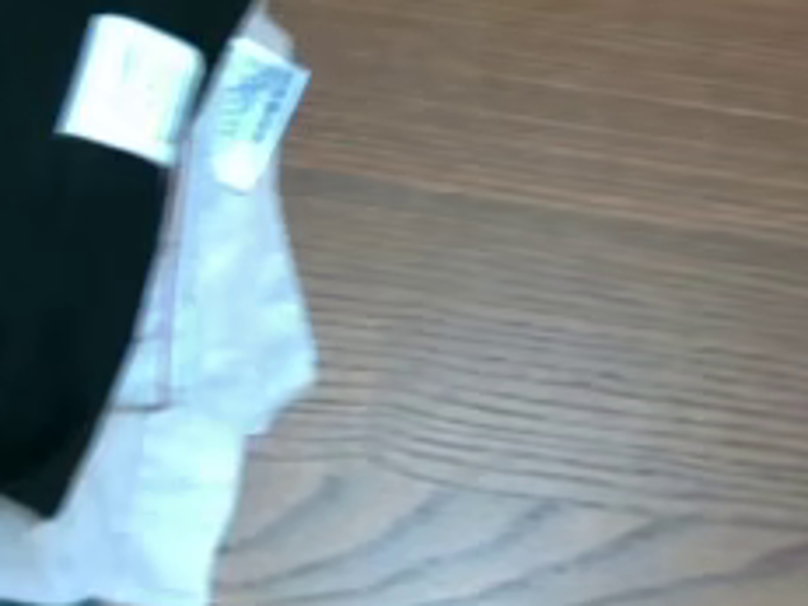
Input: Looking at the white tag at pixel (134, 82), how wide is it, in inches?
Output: 0.9 inches
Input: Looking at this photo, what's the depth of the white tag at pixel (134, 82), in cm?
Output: 23.2 centimeters
